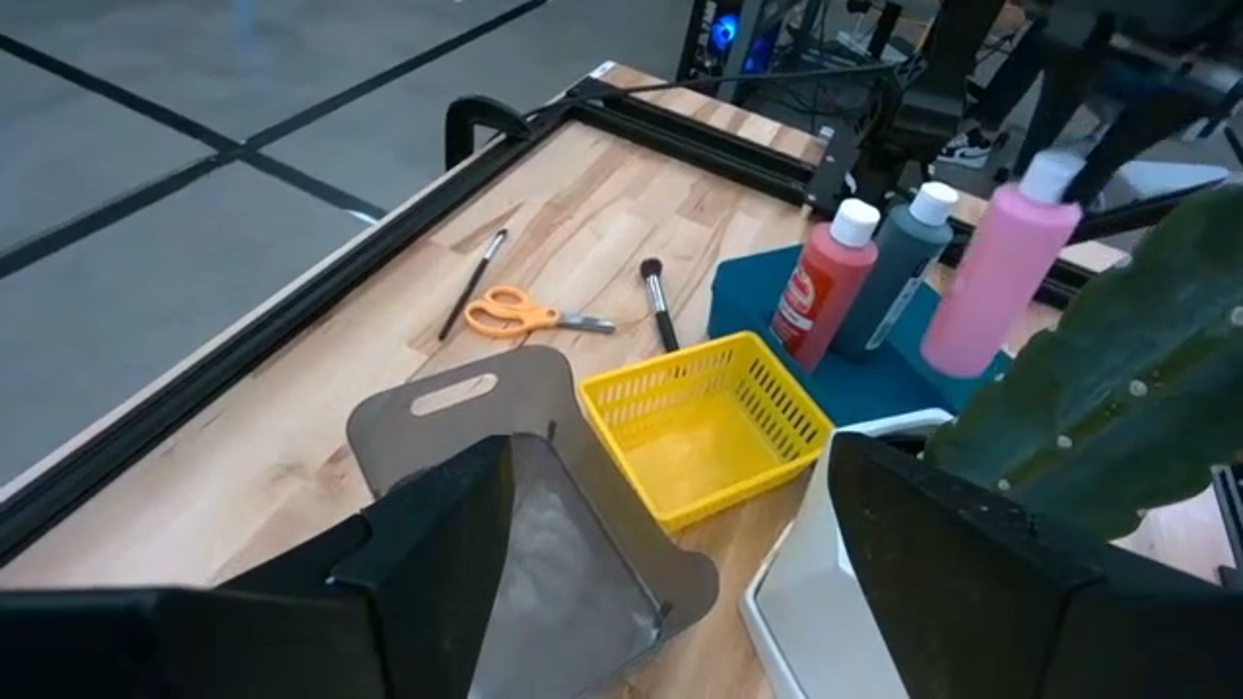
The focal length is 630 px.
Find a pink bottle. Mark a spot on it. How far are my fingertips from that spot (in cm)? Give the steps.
Where the fingertips would meet: pixel (683, 465), depth ≈ 11.0 cm
Pink bottle: pixel (1030, 222), depth ≈ 37.1 cm
Ahead = object depth − fingertip depth = 37.1 − 11.0 = 26.1 cm
Right of the fingertips ≈ 23.1 cm
Down from the fingertips ≈ -9.9 cm
Distance = √(ahead² + right² + down²) = √(26.1² + 23.1² + (-9.9)²) = 36.2 cm
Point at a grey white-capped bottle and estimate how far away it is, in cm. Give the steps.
Position in the image: (913, 239)
Edge pixels: (836, 351), (946, 184)
Apparent size = √((946 − 836)² + (351 − 184)²) = 200 px
Physical size ≈ 16.5 cm
Distance = focal length × physical size / apparent size = 630 × 16.5 / 200 = 52.0 cm
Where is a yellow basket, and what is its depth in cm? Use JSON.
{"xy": [709, 424], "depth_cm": 48.9}
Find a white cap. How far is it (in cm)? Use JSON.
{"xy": [1055, 166], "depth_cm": 35.7}
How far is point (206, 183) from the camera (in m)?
1.958
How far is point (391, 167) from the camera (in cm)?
216.7
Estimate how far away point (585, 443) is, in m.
0.413
